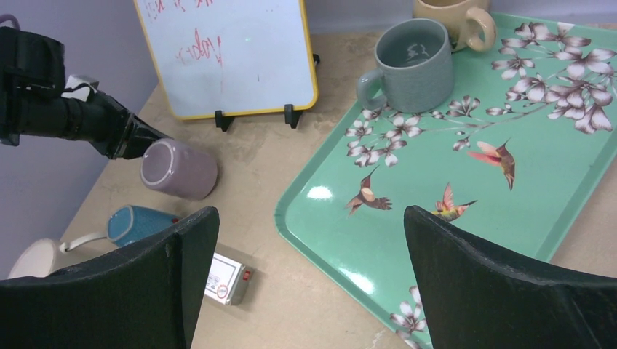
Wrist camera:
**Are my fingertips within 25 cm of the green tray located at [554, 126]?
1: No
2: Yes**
1: No

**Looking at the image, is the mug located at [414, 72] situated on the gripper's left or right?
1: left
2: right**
2: right

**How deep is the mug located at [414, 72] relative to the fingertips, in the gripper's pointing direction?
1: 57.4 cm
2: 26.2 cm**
2: 26.2 cm

